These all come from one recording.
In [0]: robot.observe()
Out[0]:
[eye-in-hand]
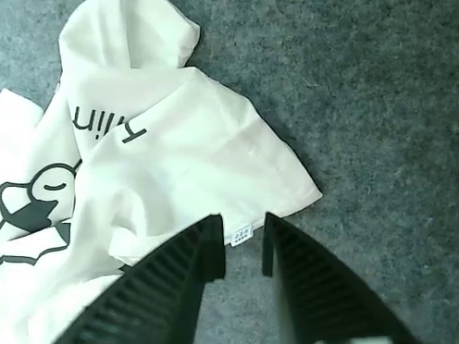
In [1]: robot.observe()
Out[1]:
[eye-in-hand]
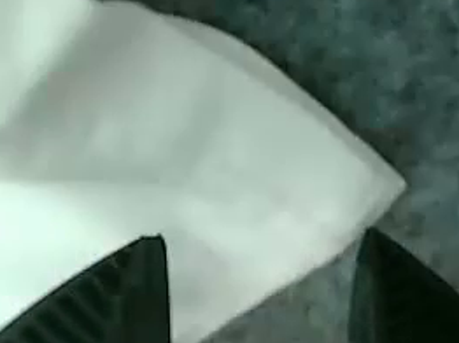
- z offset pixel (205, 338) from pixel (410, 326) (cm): 5.4
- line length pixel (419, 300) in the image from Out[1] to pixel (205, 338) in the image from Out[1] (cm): 5.9
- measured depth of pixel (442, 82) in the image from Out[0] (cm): 21.0
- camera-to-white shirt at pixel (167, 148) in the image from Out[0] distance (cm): 21.4
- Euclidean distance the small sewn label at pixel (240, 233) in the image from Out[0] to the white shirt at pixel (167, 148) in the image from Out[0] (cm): 5.8
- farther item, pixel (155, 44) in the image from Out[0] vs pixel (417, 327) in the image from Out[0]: pixel (417, 327) in the image from Out[0]
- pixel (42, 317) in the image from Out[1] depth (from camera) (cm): 11.0
